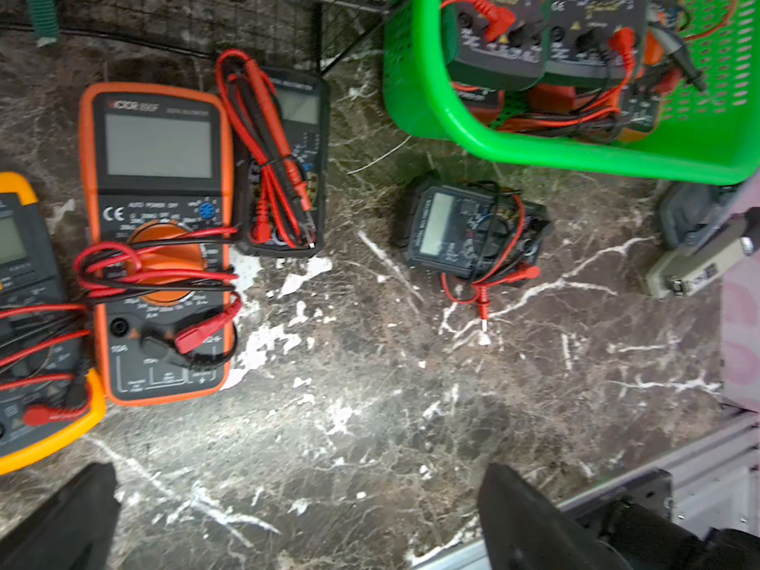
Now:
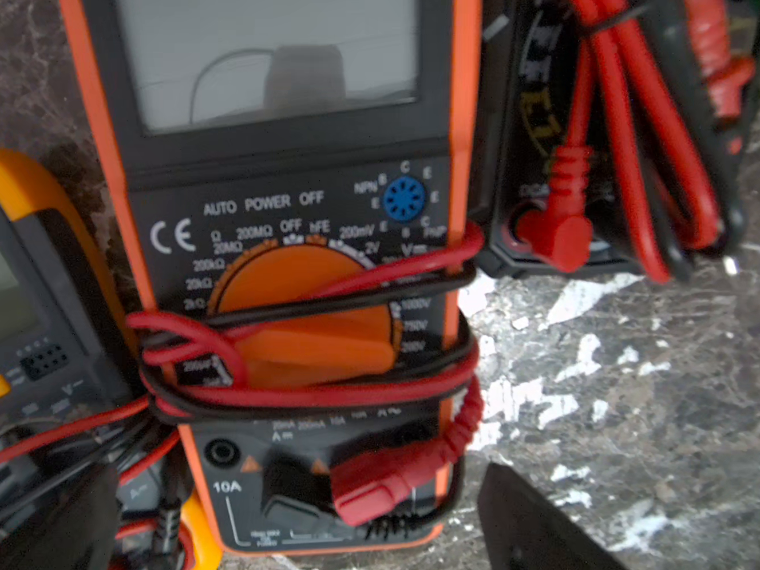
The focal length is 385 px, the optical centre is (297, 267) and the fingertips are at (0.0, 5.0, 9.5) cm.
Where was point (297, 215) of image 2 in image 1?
[166, 211]
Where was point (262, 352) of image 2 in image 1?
[148, 263]
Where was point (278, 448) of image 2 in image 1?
[149, 323]
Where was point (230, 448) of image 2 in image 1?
[124, 324]
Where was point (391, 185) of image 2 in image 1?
[202, 204]
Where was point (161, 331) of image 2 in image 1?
[103, 250]
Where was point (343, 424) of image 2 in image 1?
[181, 308]
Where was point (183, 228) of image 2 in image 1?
[119, 211]
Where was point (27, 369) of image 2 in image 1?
[14, 279]
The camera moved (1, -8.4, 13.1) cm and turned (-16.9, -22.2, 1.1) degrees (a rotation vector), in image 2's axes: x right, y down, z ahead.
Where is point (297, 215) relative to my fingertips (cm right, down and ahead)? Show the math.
In image 1: (166, 211)
Lens distortion: small
Without the rotation = (166, 211) rotated by (16.9, 22.2, -1.1) degrees = (314, 93)
Parallax in y = 93 - 215 = -122 px
Pixels from centre = 93 - 267 = -174 px
Depth = (focal length * move down - pixels from centre * move ahead) / parallax = (385 * (-8.4) - (-174) * 13.1) / (-122) = (-3234 - (-2279.4)) / (-122) = -954.6 / (-122) = 7.8 cm
Right of the camera = (x - centre x) * depth / focal length = (297 - 297) * 7.8 / 385 = 0.0 cm
Down from the camera = (y - centre y) * depth / focal length = (215 - 267) * 7.8 / 385 = -1.1 cm
From the fingertips = (right, down, depth) - fingertips = (0.0, -1.1, 7.8) - (0.0, 5.0, 9.5) = (0.0, -6.1, -1.7) cm
Is that point where the fingertips would close? no
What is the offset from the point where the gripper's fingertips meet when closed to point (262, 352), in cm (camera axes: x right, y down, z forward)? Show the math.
In image 1: (148, 263)
Lens distortion: small
Without the rotation = (148, 263) rotated by (16.9, 22.2, -1.1) degrees = (301, 150)
Parallax in y = 150 - 352 = -202 px
Pixels from centre = 150 - 267 = -117 px
Depth = (focal length * move down - pixels from centre * move ahead) / parallax = (385 * (-8.4) - (-117) * 13.1) / (-202) = (-3234 - (-1532.7)) / (-202) = -1701.3 / (-202) = 8.4 cm
Right of the camera ~ -0.8 cm
Down from the camera ~ 1.7 cm
From the fingertips = (right, down, depth) - fingertips = (-0.8, 1.7, 8.4) - (0.0, 5.0, 9.5) = (-0.8, -3.3, -1.1) cm
Is that point where the fingertips would close? no
